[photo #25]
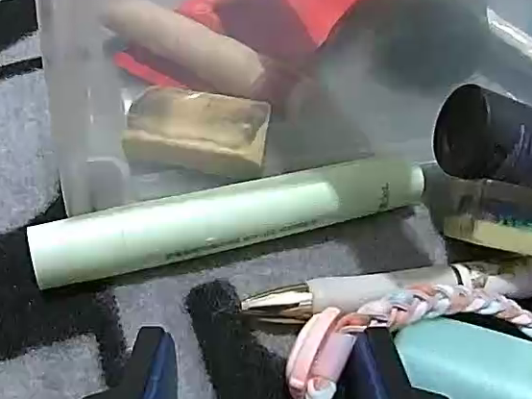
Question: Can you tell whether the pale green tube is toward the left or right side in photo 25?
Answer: left

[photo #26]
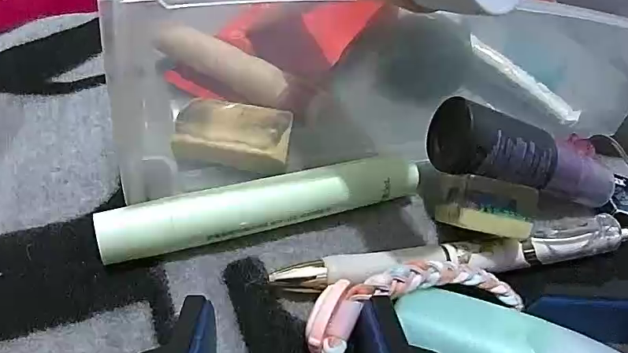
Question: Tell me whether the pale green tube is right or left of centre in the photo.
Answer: left

